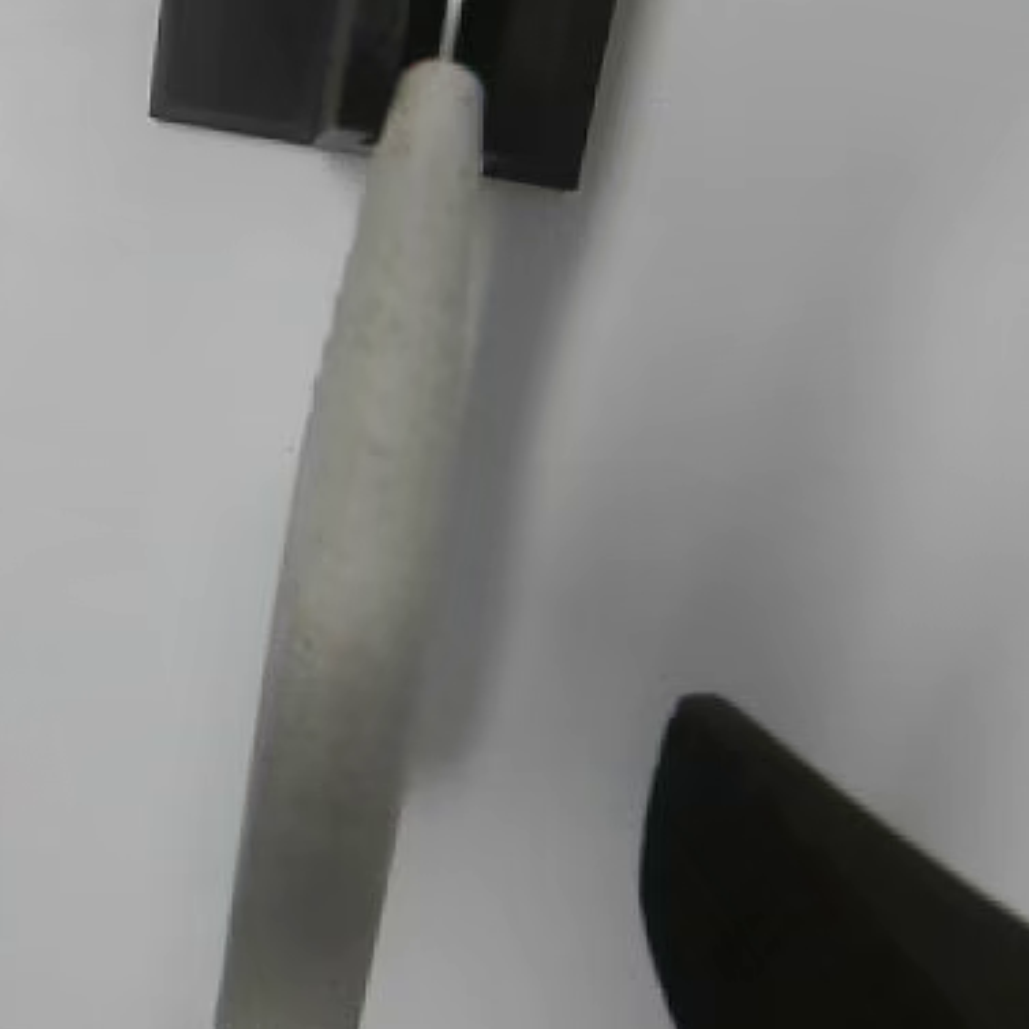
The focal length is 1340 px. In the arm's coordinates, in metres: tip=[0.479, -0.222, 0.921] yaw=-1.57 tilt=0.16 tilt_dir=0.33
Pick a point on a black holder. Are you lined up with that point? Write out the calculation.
Black holder: pixel (287, 28)
Where the gripper would land: (319, 744)
Offset right in the picture ~ -0.008 m
Offset up in the picture ~ 0.078 m
Picture right, in the arm's axes = (cos(yaw), sin(yaw)) = (cos(-1.57), sin(-1.57)) = (0.001, -1.000)
Picture up, in the arm's axes = (-sin(yaw), cos(yaw)) = (1.000, 0.001)
Move = offset right * picture right + offset up * picture up = -0.008 * (0.001, -1.000) + 0.078 * (1.000, 0.001) = (0.078, 0.008) m
New position = tip + move = (0.479, -0.222) + (0.078, 0.008) = (0.557, -0.214) m
Length of the move = sqrt(0.078**2 + 0.008**2) = 0.078 m
Lined up (within 0.02 m)? 0.078 >= 0.02, so no
